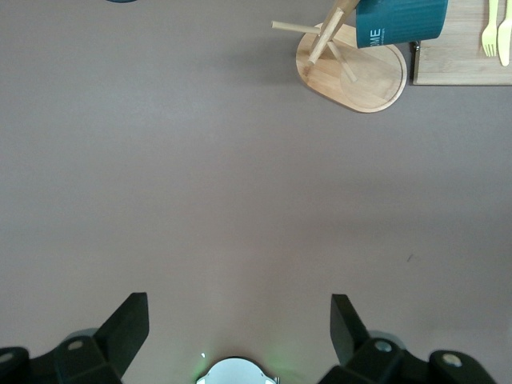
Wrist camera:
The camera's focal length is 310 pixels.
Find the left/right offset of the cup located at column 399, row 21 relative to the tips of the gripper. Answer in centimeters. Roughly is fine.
17cm right to line up with the cup located at column 399, row 21.
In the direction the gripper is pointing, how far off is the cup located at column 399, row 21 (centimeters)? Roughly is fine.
Estimated 22cm.
